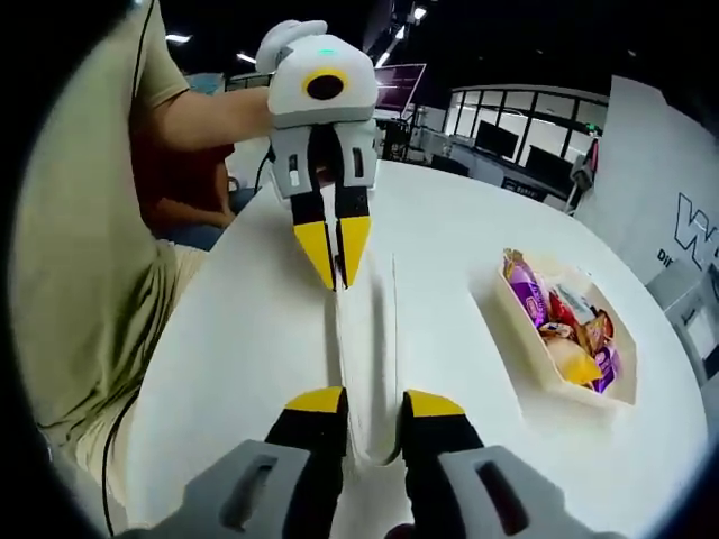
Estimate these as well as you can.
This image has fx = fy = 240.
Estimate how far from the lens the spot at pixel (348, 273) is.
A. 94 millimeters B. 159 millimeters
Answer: B
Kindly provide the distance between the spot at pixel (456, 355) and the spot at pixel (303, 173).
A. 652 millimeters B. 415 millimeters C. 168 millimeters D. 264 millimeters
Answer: C
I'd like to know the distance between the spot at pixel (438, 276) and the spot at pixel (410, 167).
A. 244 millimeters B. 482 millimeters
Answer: B
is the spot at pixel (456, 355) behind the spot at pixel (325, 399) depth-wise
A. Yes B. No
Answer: A
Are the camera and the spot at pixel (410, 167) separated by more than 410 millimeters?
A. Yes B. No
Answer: A
